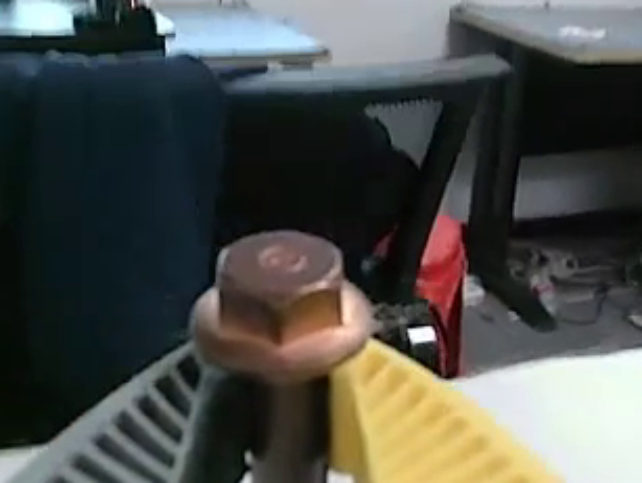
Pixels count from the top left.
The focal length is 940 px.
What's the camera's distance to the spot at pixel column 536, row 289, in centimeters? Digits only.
242.1
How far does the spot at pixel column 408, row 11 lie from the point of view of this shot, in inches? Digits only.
97.0
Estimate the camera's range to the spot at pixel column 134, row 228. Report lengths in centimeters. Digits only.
64.5
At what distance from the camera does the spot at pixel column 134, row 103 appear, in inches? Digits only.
24.0
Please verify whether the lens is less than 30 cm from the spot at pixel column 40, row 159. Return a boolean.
false
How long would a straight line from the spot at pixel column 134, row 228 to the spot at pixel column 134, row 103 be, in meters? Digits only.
0.088
